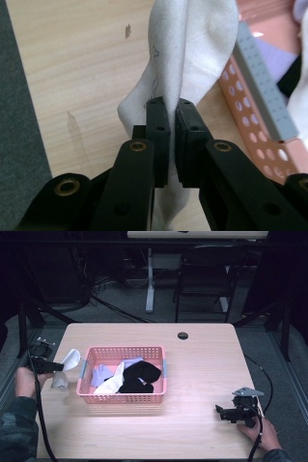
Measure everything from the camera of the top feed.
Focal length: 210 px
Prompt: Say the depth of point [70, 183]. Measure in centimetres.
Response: Approximately 6.3 centimetres.

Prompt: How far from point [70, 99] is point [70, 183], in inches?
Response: Approximately 6.2 inches.

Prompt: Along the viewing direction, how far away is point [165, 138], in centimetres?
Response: Approximately 8.4 centimetres.

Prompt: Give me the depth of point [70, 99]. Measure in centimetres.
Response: Approximately 20.5 centimetres.

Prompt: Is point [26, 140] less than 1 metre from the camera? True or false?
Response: True.

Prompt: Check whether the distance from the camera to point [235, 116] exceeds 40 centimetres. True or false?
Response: False.

